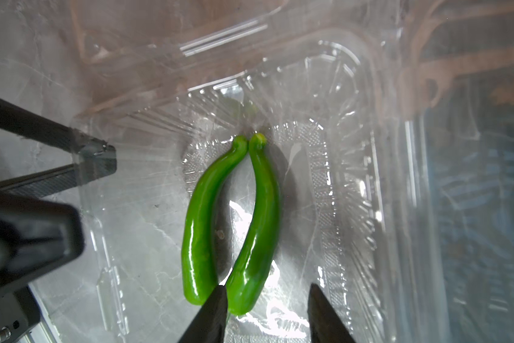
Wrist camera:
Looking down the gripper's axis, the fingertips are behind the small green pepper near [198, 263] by 28 millimetres.
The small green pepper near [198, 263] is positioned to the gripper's left.
